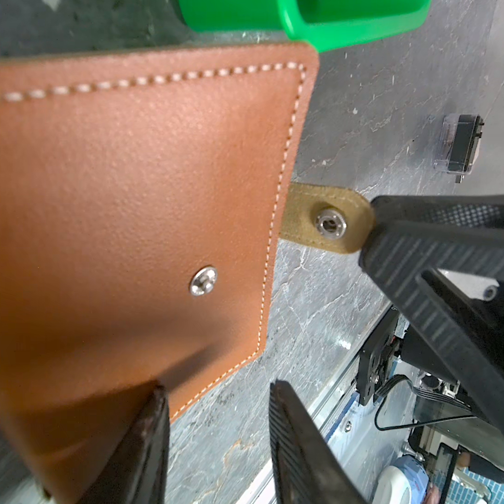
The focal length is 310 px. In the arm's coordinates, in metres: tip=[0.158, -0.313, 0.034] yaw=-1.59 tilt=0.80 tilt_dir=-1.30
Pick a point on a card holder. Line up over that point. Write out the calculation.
Card holder: pixel (66, 207)
Going straight down, the gripper lands at: (194, 387)
Offset right in the picture ≈ -0.036 m
Offset up in the picture ≈ 0.062 m
Picture right, in the arm's axes = (cos(yaw), sin(yaw)) = (cos(-1.59), sin(-1.59)) = (-0.019, -1.000)
Picture up, in the arm's axes = (-sin(yaw), cos(yaw)) = (1.000, -0.019)
Move = offset right * picture right + offset up * picture up = -0.036 * (-0.019, -1.000) + 0.062 * (1.000, -0.019) = (0.063, 0.035) m
Goal = tip + move = (0.158, -0.313) + (0.063, 0.035) = (0.221, -0.278) m
Distance to move = sqrt(0.063^2 + 0.035^2) = 0.072 m
Lined up to begin with (within 0.02 m)? 0.072 >= 0.02, so no
